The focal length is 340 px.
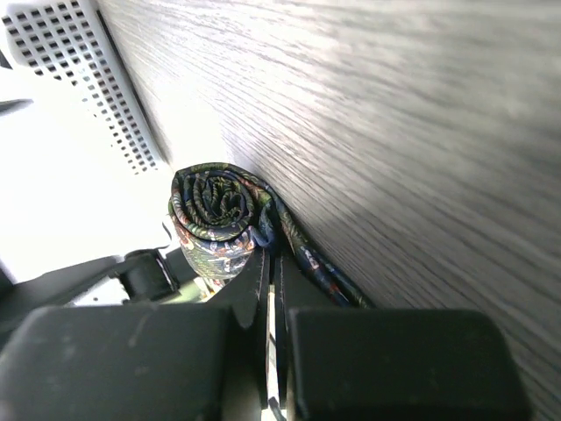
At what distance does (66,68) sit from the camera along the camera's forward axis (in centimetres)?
38.8

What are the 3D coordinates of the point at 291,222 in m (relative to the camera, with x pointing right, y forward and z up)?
(0.004, 0.129, -0.005)

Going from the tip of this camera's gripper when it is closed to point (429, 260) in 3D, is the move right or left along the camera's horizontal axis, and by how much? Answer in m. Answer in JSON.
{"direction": "right", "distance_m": 0.033}

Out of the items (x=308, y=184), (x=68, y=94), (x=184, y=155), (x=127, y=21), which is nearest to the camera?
(x=308, y=184)

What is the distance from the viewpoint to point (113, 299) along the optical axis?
48.9 cm

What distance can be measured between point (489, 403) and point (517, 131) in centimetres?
3.2

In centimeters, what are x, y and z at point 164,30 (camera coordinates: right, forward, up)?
(-6.0, 17.4, 9.2)

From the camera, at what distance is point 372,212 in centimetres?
8.1

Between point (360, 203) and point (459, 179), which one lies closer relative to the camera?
point (459, 179)

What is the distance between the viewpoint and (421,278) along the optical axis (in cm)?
7.5

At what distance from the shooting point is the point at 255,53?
9.6cm

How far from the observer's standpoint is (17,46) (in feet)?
1.161

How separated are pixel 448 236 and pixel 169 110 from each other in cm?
26.2

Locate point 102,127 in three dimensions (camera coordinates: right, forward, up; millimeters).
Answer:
(-230, 438, 106)

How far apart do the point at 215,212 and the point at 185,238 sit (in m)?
0.018

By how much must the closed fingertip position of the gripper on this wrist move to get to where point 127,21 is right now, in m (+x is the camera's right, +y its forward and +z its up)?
(-0.116, 0.112, 0.163)

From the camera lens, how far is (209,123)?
0.179 metres

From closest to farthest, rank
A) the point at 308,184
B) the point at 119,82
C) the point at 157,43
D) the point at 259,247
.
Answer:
1. the point at 308,184
2. the point at 259,247
3. the point at 157,43
4. the point at 119,82

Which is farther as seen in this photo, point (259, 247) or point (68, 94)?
point (68, 94)

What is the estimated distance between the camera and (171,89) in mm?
233

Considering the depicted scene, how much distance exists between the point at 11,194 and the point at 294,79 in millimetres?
773

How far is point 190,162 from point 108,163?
0.211 metres

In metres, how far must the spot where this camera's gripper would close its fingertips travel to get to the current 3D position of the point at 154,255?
0.444

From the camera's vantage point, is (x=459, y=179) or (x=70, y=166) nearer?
(x=459, y=179)

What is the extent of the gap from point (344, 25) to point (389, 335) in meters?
0.052

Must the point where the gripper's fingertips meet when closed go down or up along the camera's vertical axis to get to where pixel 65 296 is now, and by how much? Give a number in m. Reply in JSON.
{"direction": "down", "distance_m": 0.030}

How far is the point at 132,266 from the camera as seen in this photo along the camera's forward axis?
20.17 inches
